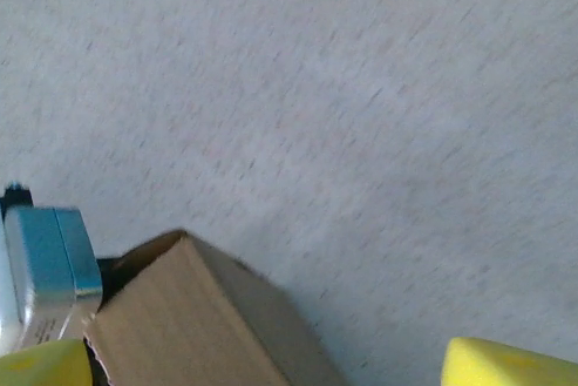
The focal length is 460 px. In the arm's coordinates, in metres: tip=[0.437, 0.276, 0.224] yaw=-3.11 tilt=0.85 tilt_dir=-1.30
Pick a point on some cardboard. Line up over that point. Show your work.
Cardboard: at (224, 380)
Spot straight below the gripper: (355, 361)
Gap right in the picture ≈ -0.025 m
Gap up in the picture ≈ -0.005 m
Picture right, in the arm's axes = (cos(yaw), sin(yaw)) = (cos(-3.11), sin(-3.11)) = (-1.000, -0.032)
Picture up, in the arm's axes = (-sin(yaw), cos(yaw)) = (0.032, -1.000)
Move = gap right * picture right + gap up * picture up = -0.025 * (-1.000, -0.032) + (-0.005) * (0.032, -1.000) = (0.025, 0.006) m
Target = tip + move = (0.437, 0.276) + (0.025, 0.006) = (0.462, 0.282) m
Distance to move = sqrt(0.025^2 + 0.006^2) = 0.026 m
Lined up to begin with (within 0.02 m)? 0.026 >= 0.02, so no
